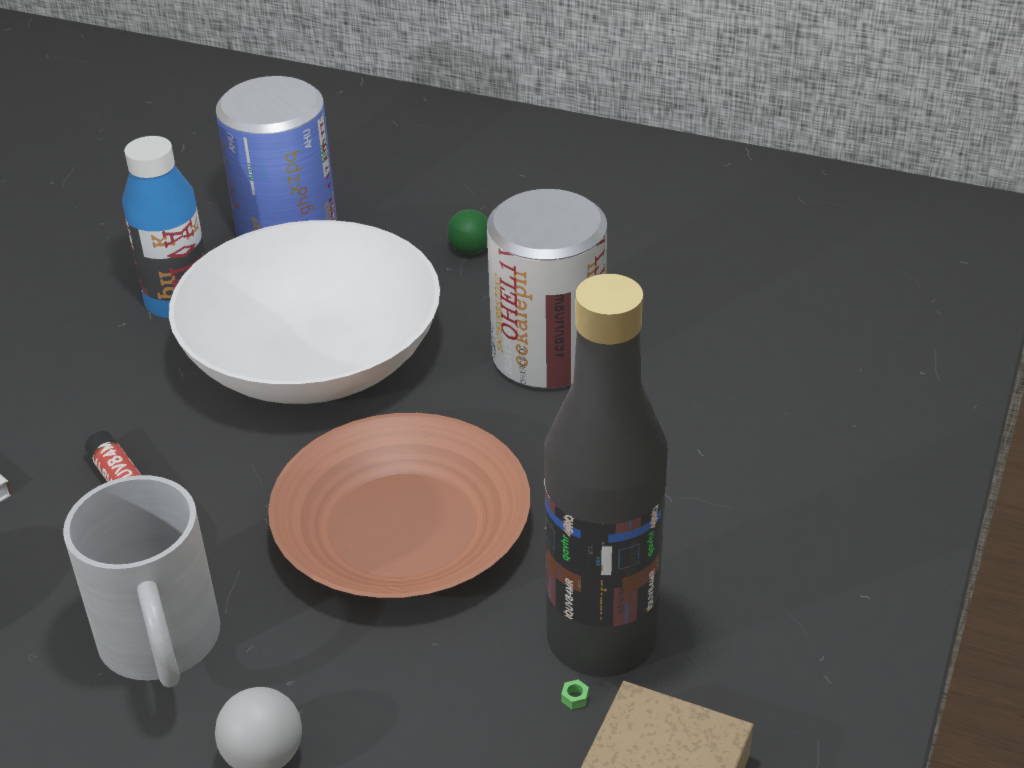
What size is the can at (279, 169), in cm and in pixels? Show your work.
Real size ≈ 10.3 cm
Endpoints: (264, 77), (288, 222)
Apparent size = √((288 - 264)² + (222 - 77)²) = 147 px
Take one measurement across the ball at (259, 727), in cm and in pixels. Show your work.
Real size ≈ 4.1 cm
Endpoints: (216, 727), (301, 727)
Apparent size = 301 - 216 = 85 px
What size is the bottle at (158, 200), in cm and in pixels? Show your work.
Real size ≈ 10.1 cm
Endpoints: (145, 137), (176, 285)
Apparent size = √((176 - 145)² + (285 - 137)²) = 151 px
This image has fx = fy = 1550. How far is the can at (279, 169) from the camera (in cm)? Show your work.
Depth = focal length × real size / apparent size = 1550 × 10.3 / 147 = 108.6 cm
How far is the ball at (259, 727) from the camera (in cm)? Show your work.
Depth = focal length × real size / apparent size = 1550 × 4.1 / 85 = 74.8 cm
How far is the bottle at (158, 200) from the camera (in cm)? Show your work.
Depth = focal length × real size / apparent size = 1550 × 10.1 / 151 = 103.7 cm
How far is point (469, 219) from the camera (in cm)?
109.3
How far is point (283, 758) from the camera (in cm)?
76.1
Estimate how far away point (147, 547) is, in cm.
85.1
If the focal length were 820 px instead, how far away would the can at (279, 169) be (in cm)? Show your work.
Depth = focal length × real size / apparent size = 820 × 10.3 / 147 = 57.5 cm
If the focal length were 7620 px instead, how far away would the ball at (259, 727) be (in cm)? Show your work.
Depth = focal length × real size / apparent size = 7620 × 4.1 / 85 = 367.6 cm
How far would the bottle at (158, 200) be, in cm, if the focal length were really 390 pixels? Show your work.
Depth = focal length × real size / apparent size = 390 × 10.1 / 151 = 26.1 cm
